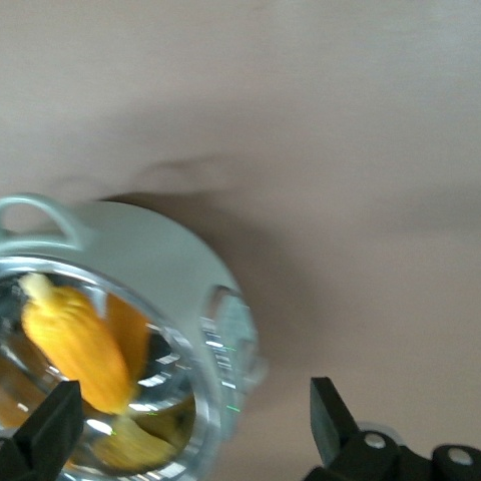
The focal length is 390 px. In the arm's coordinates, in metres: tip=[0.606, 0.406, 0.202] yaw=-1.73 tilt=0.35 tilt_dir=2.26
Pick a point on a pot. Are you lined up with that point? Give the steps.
Pot: at (172, 262)
Spot straight below the gripper: (262, 226)
Offset right in the picture ≈ -0.055 m
Offset up in the picture ≈ -0.003 m
Picture right, in the arm's axes = (cos(yaw), sin(yaw)) = (cos(-1.73), sin(-1.73)) = (-0.159, -0.987)
Picture up, in the arm's axes = (-sin(yaw), cos(yaw)) = (0.987, -0.159)
Move = offset right · picture right + offset up · picture up = -0.055 · (-0.159, -0.987) + (-0.003) · (0.987, -0.159) = (0.006, 0.055) m
Target = tip + move = (0.606, 0.406) + (0.006, 0.055) = (0.612, 0.461) m
Length of the move = √(0.006² + 0.055²) = 0.055 m
Lined up (within 0.02 m)? 0.055 ≥ 0.02, so no
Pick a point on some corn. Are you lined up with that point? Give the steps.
Corn: at (77, 346)
Spot straight below the gripper: (262, 226)
Offset right in the picture ≈ -0.130 m
Offset up in the picture ≈ -0.073 m
Picture right, in the arm's axes = (cos(yaw), sin(yaw)) = (cos(-1.73), sin(-1.73)) = (-0.159, -0.987)
Picture up, in the arm's axes = (-sin(yaw), cos(yaw)) = (0.987, -0.159)
Move = offset right · picture right + offset up · picture up = -0.130 · (-0.159, -0.987) + (-0.073) · (0.987, -0.159) = (-0.051, 0.140) m
Target = tip + move = (0.606, 0.406) + (-0.051, 0.140) = (0.555, 0.546) m
Length of the move = √((-0.051)² + 0.140²) = 0.149 m
Lined up (within 0.02 m)? 0.149 ≥ 0.02, so no
